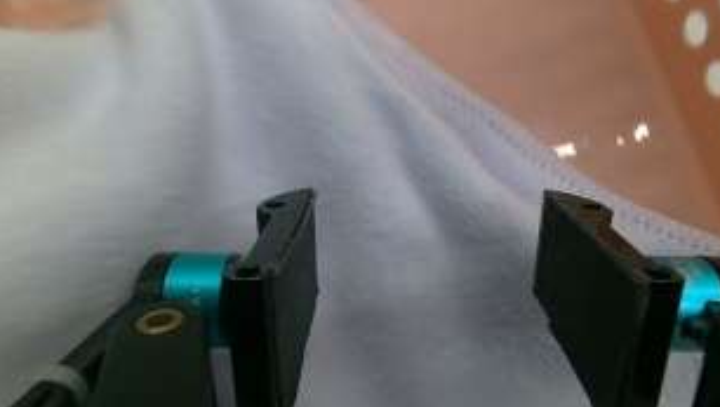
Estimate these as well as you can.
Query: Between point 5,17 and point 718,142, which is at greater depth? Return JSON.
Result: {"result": "point 5,17"}
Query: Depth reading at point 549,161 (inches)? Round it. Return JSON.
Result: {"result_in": 6}
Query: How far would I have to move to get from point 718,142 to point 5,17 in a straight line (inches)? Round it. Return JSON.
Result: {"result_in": 9}
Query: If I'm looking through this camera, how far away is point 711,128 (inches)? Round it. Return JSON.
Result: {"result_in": 6}
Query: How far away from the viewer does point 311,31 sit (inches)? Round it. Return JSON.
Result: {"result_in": 5}
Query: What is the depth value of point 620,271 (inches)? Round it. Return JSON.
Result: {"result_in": 3}
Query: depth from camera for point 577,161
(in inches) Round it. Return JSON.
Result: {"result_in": 6}
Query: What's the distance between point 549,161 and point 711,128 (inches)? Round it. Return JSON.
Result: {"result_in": 2}
